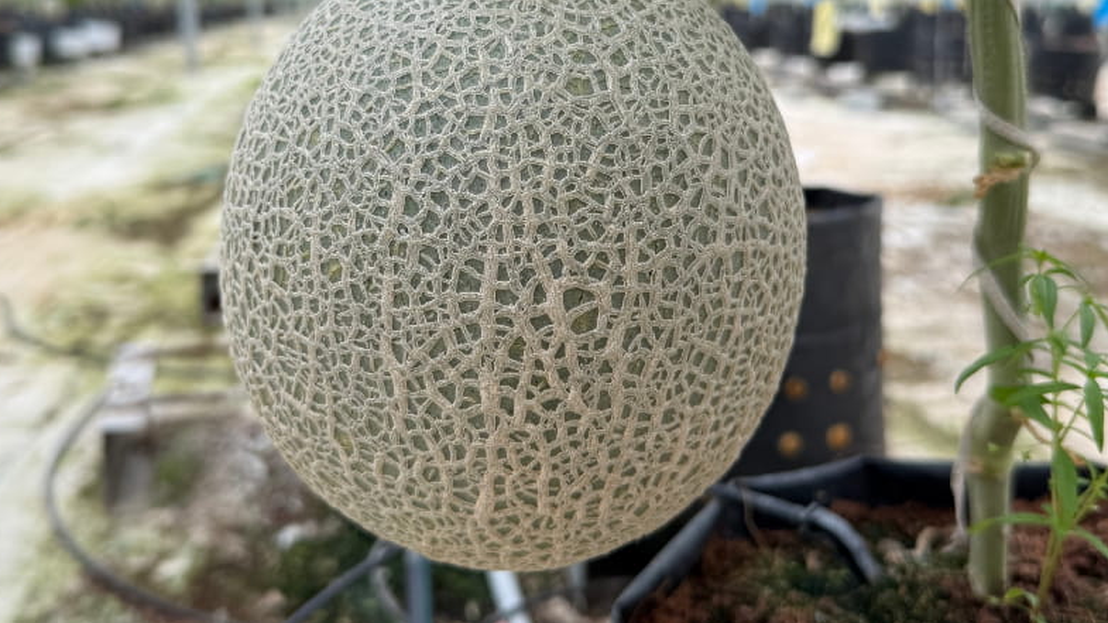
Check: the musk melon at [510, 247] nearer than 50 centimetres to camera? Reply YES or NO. YES
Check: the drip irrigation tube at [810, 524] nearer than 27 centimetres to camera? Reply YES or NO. NO
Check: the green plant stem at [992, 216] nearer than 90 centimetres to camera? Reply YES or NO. YES
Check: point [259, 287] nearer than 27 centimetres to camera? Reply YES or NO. NO
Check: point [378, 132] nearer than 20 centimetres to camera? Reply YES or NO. NO
